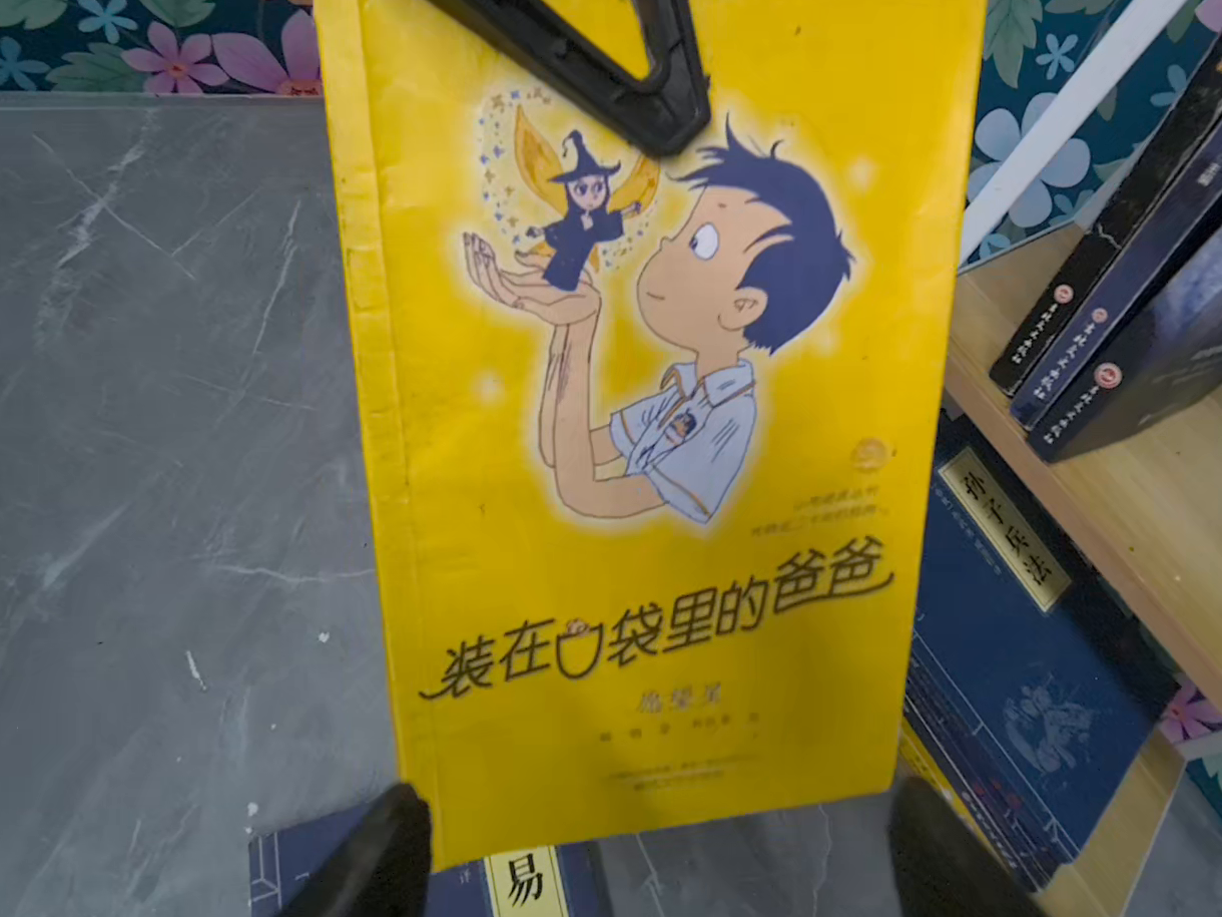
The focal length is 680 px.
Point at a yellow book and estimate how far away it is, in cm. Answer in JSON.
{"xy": [652, 341], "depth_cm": 16.3}
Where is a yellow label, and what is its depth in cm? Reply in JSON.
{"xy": [525, 876], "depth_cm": 29.4}
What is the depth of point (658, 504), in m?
0.176
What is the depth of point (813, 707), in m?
0.203
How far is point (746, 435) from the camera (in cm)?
17.6
